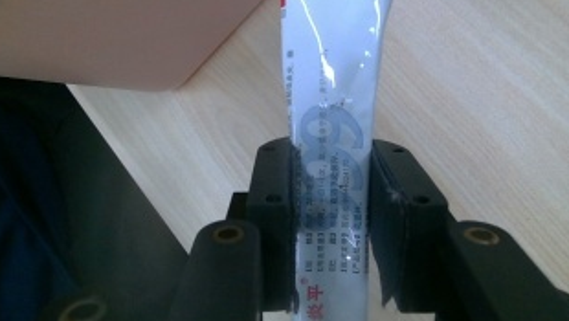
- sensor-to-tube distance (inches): 3.5
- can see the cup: No.
